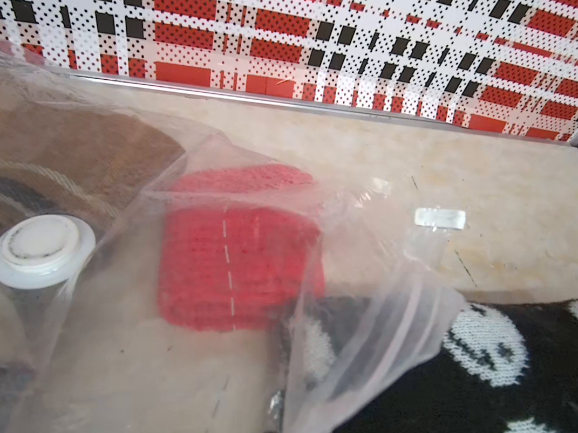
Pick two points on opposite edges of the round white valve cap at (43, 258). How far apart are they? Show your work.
True size ≈ 4.1 cm
Opposite edges: (31, 217), (52, 285)
Size in pixels = sqrt((52 - 31)^2 + (285 - 217)^2) = 71 px
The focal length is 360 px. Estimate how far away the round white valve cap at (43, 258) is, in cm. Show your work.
Depth = focal length * true size / size in pixels = 360 * 4.1 / 71 = 20.8 cm
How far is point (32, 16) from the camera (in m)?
0.394
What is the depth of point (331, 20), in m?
0.453
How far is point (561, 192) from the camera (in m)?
0.511
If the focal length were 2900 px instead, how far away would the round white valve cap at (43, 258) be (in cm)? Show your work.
Depth = focal length * true size / size in pixels = 2900 * 4.1 / 71 = 167.5 cm
